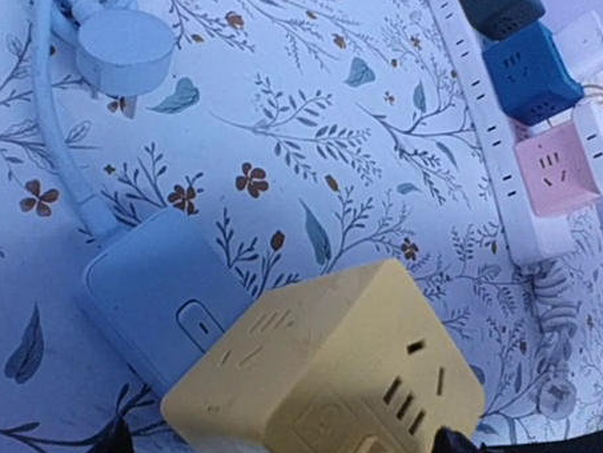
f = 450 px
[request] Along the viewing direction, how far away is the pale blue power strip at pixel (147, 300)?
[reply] 5.2 inches.
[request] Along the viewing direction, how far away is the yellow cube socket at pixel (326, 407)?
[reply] 3.5 inches.
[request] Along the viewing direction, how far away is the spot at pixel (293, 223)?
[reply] 8.2 inches.
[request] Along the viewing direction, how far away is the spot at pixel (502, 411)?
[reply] 10.8 inches.
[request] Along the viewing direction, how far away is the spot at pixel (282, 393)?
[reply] 3.3 inches.
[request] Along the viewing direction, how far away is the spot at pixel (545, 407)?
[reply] 11.7 inches.
